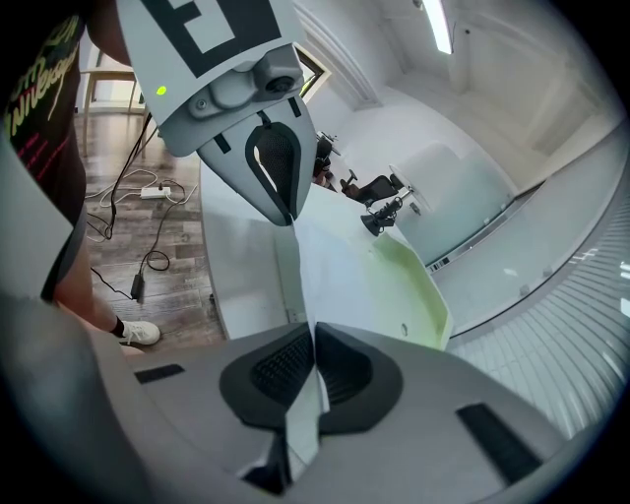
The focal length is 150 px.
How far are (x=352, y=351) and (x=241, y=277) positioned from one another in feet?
0.41

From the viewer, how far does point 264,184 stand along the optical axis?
0.11 m

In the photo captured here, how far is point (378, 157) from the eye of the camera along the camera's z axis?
2.08m

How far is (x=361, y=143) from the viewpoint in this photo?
2.21 m

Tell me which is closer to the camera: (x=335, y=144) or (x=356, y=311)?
(x=356, y=311)

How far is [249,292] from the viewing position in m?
0.14

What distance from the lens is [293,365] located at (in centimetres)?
7.5

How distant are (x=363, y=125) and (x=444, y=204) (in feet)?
6.37

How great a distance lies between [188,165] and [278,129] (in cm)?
164.0

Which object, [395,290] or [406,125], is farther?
[406,125]

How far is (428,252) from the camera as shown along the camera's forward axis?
1819mm

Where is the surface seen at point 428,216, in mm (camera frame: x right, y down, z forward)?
(1610, -495, 1764)

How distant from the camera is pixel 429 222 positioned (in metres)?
1.77

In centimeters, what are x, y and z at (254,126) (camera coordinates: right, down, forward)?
(-4.1, -8.5, 7.9)

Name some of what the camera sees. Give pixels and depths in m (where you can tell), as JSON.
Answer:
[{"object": "folder", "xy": [418, 290], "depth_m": 0.440}, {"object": "sheet", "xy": [335, 276]}]

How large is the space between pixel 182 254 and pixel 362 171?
8.553 feet

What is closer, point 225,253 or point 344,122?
point 225,253

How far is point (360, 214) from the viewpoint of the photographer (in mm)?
543
